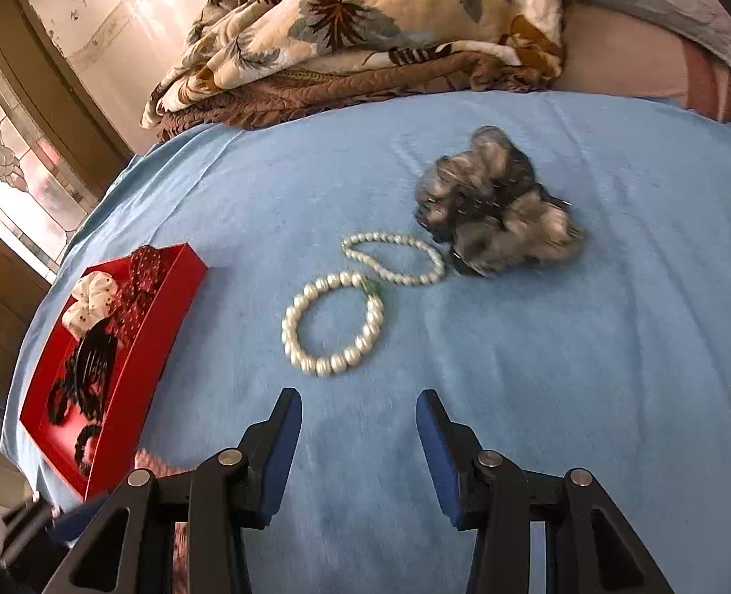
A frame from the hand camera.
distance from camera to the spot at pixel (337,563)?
11.2 cm
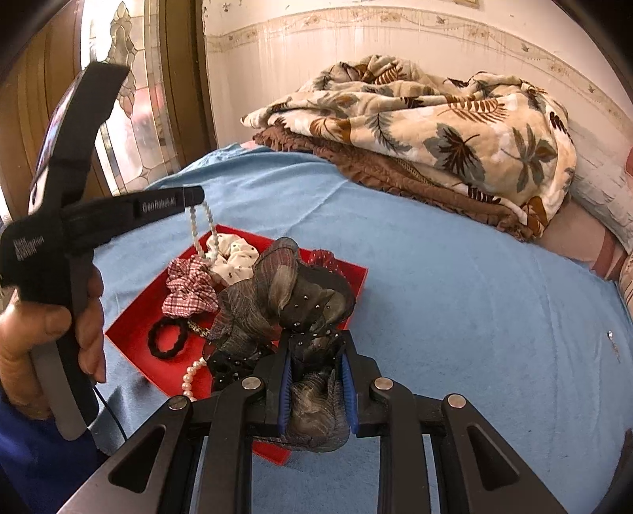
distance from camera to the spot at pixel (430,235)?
40.8 cm
